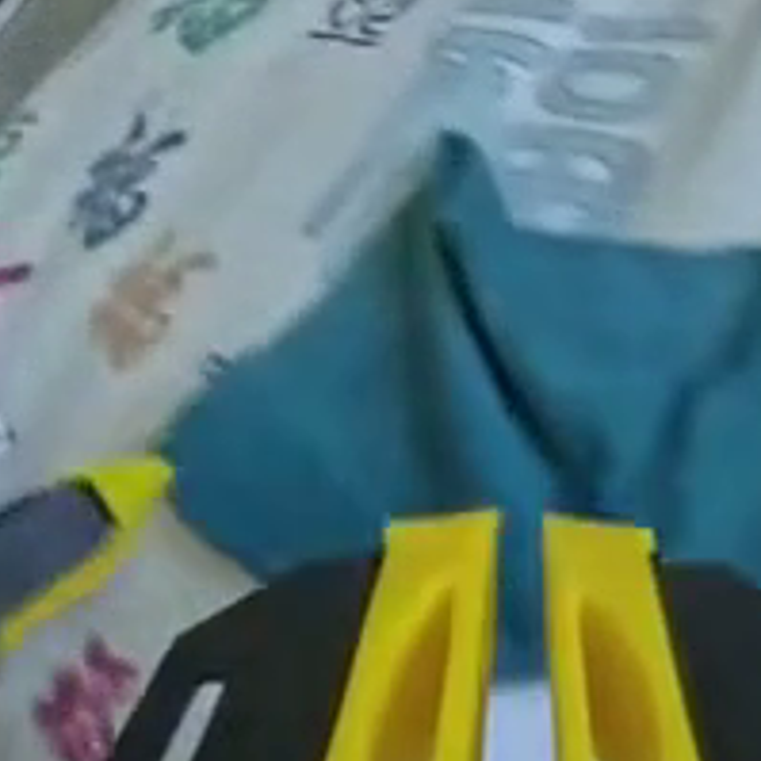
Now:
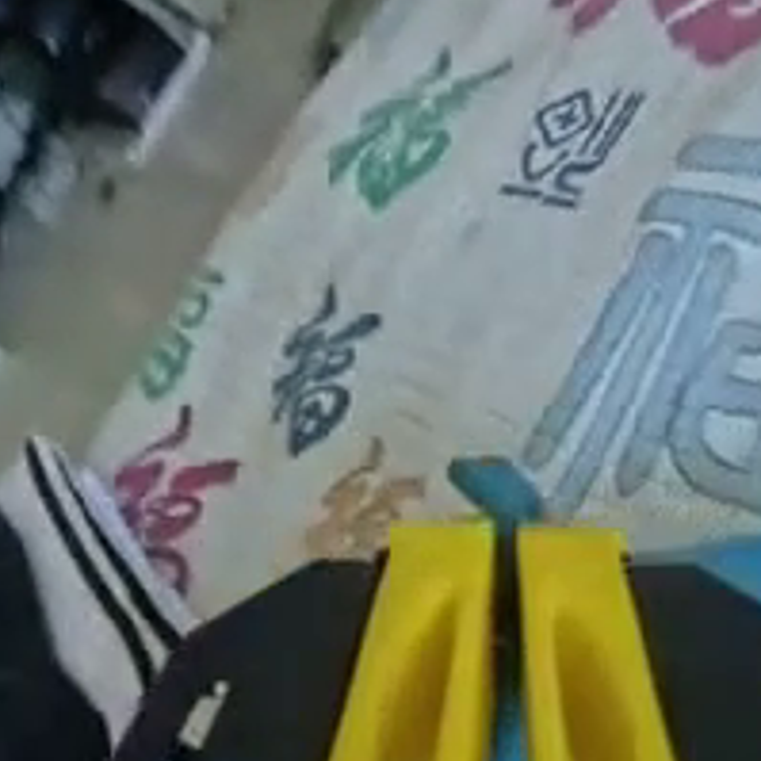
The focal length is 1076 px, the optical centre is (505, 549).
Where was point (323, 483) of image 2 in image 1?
[112, 270]
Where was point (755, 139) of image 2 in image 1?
out of view
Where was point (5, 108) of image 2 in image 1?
out of view
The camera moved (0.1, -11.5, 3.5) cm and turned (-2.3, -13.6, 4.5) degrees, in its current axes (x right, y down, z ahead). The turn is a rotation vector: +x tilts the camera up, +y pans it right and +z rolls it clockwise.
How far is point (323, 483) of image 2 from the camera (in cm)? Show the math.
Same point in image 1: (112, 270)
Lens distortion: too large to triangulate
Depth ≈ 49.2 cm
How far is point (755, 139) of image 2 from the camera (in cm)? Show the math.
Same point in image 1: out of view, so can't triangulate
Depth ≈ 40.1 cm
